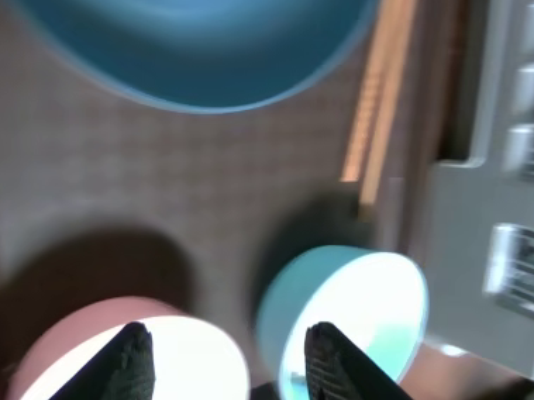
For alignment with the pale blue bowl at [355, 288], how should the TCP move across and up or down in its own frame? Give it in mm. right: 90 and down: 131
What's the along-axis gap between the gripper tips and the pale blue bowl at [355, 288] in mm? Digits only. 181
